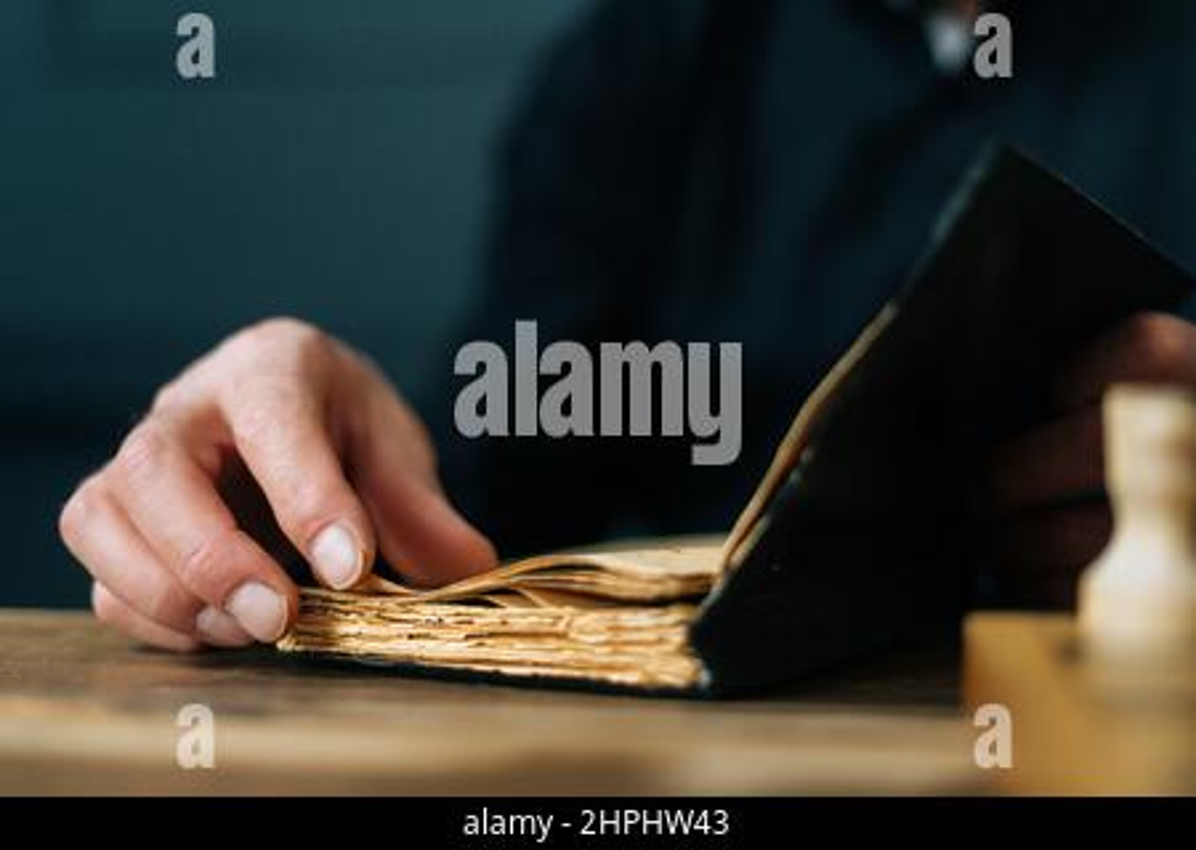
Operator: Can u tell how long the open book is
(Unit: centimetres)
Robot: Maybe 26.0cm.
